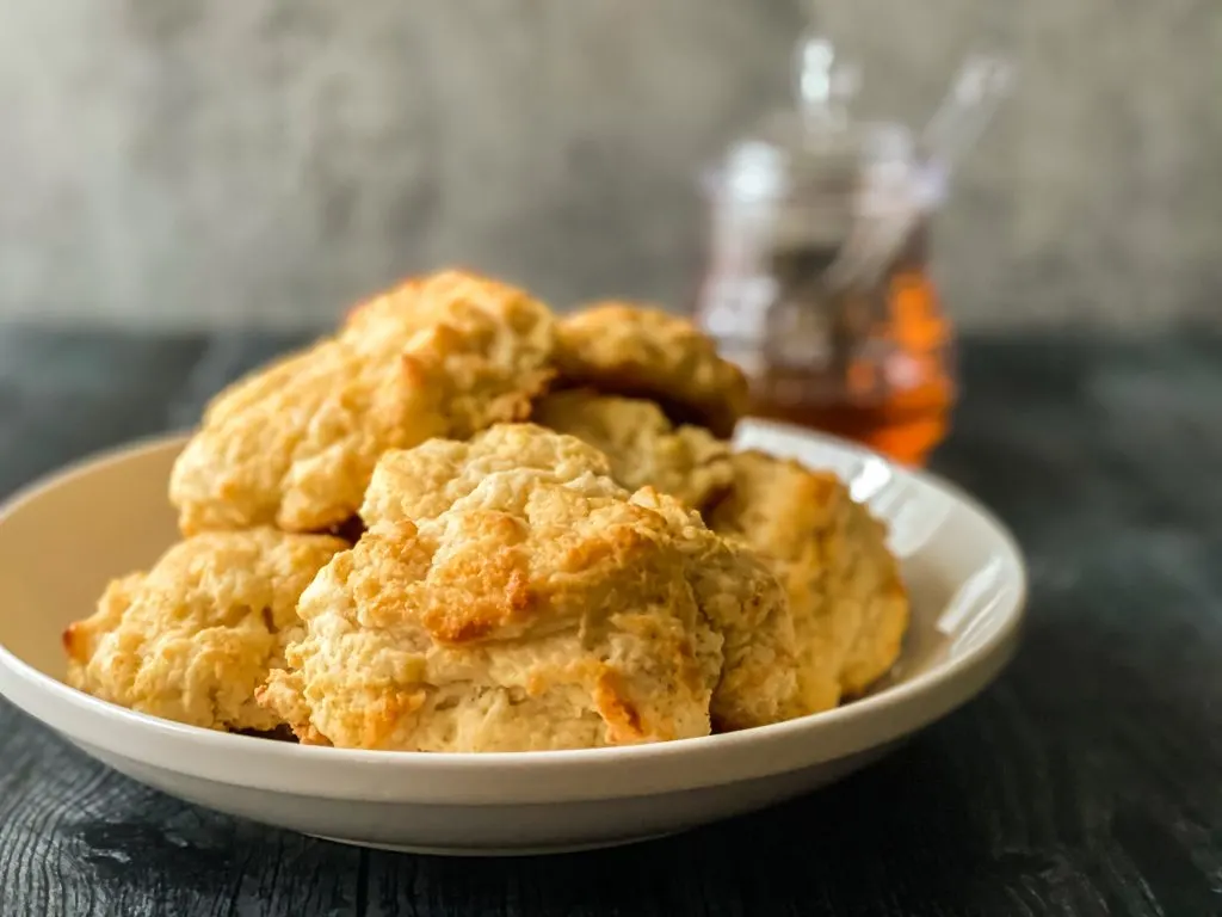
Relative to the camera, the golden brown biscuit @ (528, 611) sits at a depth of 34.8 cm.
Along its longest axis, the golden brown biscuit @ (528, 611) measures 8.2 cm.
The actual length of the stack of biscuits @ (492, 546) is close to 14.4 cm.
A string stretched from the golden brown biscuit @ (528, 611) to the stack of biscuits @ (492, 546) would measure 1.6 cm.
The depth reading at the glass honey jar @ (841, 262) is 58.5 cm.
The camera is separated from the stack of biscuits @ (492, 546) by 35.7 cm.
